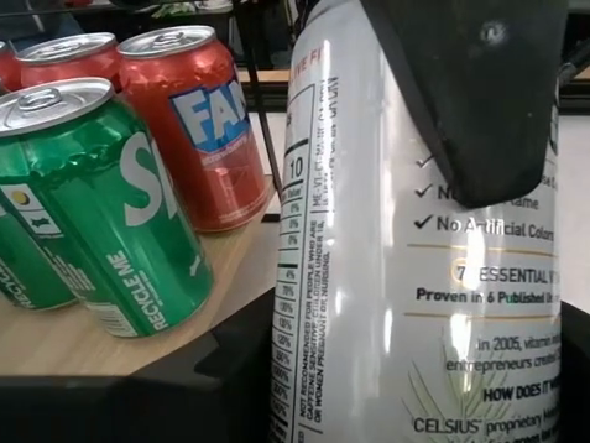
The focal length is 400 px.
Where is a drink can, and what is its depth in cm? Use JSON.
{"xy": [417, 302], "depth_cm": 6.2}
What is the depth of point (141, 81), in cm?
21.2
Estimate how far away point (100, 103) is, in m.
0.160
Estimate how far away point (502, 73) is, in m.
0.061
